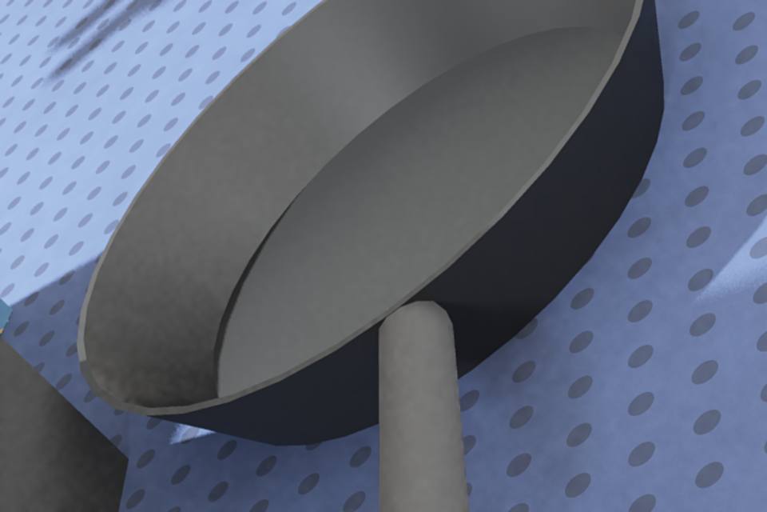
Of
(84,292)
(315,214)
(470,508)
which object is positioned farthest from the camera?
(84,292)

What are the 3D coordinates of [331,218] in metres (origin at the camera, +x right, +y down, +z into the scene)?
(-0.019, -0.013, 0.813)

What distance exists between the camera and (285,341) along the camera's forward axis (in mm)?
769

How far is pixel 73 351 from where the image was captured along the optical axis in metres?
0.889

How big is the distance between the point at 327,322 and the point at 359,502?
0.329ft

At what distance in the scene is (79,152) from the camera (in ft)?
3.440

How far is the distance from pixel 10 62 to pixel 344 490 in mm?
597

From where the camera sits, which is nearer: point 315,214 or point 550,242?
point 550,242

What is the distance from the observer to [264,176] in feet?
2.780

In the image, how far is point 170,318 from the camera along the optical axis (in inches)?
31.63

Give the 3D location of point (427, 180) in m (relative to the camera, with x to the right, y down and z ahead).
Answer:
(0.015, -0.026, 0.786)

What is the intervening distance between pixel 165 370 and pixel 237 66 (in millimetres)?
252

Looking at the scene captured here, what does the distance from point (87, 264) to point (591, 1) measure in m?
0.272

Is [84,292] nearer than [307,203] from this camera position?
No

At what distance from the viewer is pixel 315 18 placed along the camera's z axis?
852 mm

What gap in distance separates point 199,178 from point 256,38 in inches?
6.91

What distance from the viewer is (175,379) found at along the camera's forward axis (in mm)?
771

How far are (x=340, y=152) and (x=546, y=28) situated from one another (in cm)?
9.5

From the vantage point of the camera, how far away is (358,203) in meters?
0.808

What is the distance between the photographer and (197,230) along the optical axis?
834 millimetres

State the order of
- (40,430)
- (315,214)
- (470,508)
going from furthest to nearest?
(315,214) → (40,430) → (470,508)

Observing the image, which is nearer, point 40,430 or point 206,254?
point 40,430

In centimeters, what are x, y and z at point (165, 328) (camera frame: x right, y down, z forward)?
(-7.8, 2.6, 79.9)
